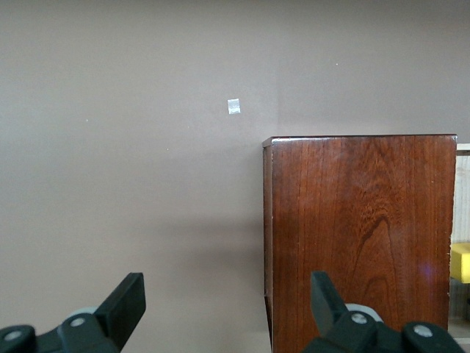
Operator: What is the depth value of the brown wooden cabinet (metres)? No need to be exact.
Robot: 0.40 m or so.
